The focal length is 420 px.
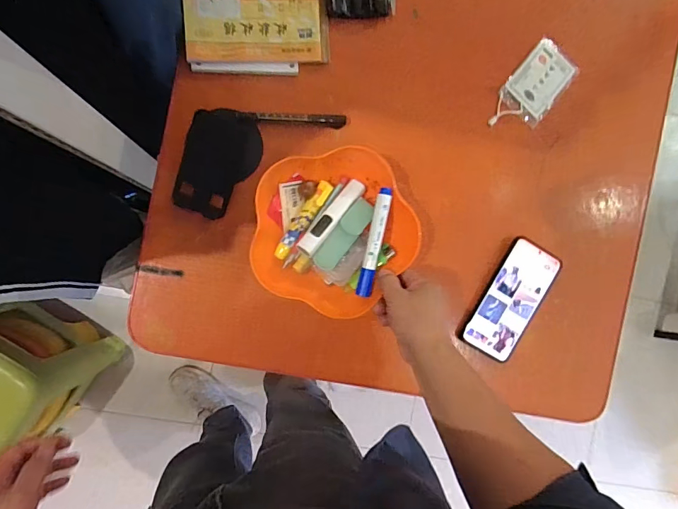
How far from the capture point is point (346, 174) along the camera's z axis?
50.9 cm

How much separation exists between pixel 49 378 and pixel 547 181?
3.328 feet

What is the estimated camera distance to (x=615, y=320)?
0.613 meters

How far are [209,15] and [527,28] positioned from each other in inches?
16.60

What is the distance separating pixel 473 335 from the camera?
1.864ft

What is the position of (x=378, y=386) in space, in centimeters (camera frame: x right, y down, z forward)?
(5.0, 17.1, 53.8)

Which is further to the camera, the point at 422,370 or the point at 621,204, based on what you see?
the point at 621,204

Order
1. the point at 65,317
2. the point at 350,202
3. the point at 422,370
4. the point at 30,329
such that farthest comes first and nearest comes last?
the point at 65,317, the point at 30,329, the point at 350,202, the point at 422,370

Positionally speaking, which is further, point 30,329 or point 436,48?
point 30,329

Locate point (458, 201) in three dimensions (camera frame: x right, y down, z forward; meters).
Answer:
(0.160, -0.071, 0.574)

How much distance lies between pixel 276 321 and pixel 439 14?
458 mm

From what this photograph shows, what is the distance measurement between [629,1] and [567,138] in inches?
8.47

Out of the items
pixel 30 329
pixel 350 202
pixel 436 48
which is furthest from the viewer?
pixel 30 329

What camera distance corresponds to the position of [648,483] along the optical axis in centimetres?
141.1

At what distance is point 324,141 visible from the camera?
1.772 ft

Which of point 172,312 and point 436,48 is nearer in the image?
point 172,312

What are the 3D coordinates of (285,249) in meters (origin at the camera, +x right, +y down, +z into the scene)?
(-0.065, -0.005, 0.498)

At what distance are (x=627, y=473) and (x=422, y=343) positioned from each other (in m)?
1.456

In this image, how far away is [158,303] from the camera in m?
0.499

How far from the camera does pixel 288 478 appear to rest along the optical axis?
46.6 centimetres

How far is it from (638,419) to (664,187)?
80.3cm

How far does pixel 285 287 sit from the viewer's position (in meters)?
0.495

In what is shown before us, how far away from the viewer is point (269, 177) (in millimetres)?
467
